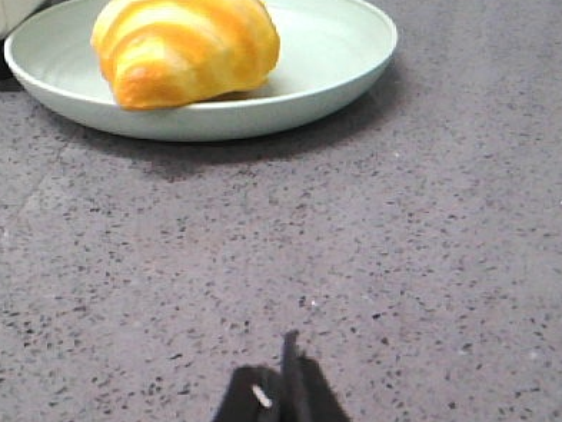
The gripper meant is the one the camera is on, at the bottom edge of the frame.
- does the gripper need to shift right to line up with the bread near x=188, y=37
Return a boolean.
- false
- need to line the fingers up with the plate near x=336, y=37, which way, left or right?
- right
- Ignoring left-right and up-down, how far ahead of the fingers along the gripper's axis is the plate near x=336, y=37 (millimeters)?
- 316 mm
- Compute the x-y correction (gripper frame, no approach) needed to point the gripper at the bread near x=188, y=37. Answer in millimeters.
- 34 mm left and 42 mm up
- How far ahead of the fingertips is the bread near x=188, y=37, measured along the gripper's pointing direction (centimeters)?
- 18.8 cm
